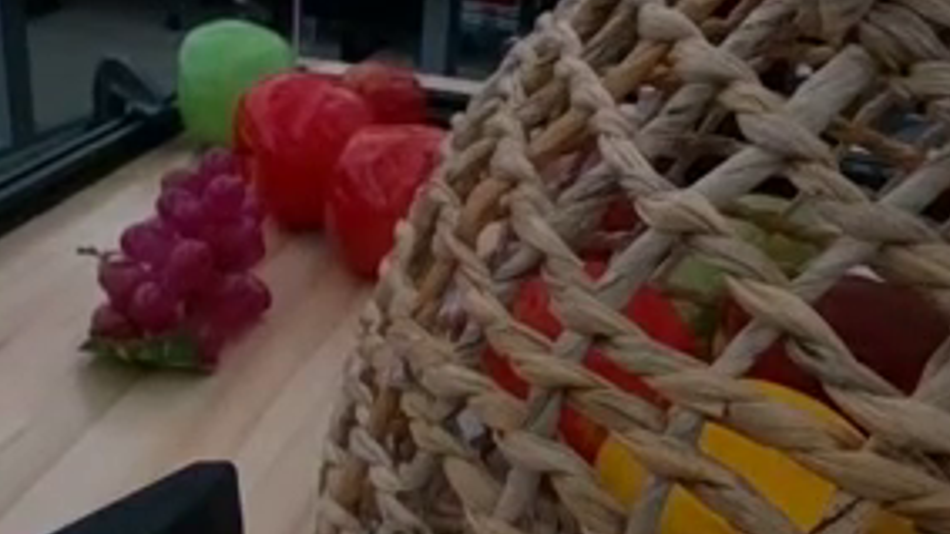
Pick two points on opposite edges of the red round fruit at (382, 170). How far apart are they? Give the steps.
Actual size ≈ 7.0 cm
Edge pixels: (339, 248), (408, 125)
Size in pixels = √((408 - 339)² + (248 - 125)²) = 141 px
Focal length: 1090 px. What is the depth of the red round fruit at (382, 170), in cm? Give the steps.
Depth = focal length × actual size / size in pixels = 1090 × 7.0 / 141 = 54.1 cm
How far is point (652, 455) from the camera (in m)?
0.17
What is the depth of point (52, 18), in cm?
423.4
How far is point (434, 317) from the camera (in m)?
0.22
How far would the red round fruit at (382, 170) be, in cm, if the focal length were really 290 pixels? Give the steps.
Depth = focal length × actual size / size in pixels = 290 × 7.0 / 141 = 14.4 cm
